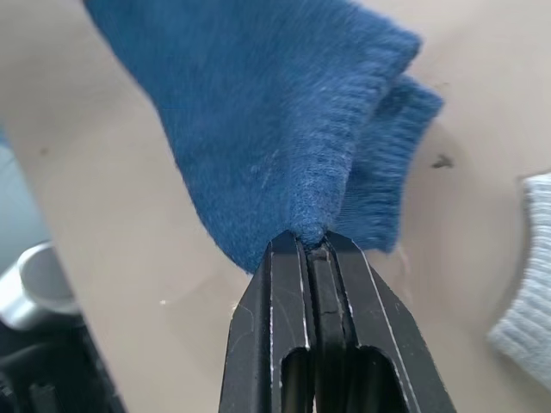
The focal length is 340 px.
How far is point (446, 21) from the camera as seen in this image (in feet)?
0.53

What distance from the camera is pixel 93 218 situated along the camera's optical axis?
0.593 ft

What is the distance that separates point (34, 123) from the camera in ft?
0.68

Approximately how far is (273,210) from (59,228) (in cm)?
13.7

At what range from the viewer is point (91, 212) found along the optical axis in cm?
18.2

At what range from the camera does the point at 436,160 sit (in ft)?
0.48

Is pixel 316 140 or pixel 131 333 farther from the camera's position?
pixel 131 333

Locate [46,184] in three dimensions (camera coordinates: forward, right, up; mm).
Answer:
(194, -129, 13)

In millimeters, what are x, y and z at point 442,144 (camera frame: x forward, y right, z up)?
(148, 75, 27)

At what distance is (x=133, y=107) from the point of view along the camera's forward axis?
191mm

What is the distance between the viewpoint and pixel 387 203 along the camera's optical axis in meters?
0.12

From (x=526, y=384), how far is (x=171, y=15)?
204mm

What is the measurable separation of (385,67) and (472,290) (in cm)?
9.2

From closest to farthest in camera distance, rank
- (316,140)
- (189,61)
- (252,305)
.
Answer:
(252,305) < (316,140) < (189,61)

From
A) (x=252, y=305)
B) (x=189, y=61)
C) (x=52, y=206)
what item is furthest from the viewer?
(x=52, y=206)

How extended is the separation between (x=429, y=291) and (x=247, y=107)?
0.10 m

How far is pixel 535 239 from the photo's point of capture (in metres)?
0.13

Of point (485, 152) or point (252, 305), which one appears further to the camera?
point (485, 152)

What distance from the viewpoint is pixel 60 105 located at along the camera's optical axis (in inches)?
8.09

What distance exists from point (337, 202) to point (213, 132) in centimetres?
6.4

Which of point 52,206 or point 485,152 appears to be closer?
point 485,152

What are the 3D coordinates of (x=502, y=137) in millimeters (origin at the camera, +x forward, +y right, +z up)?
(145, 100, 30)

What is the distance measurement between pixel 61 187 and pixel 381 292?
19.0 cm
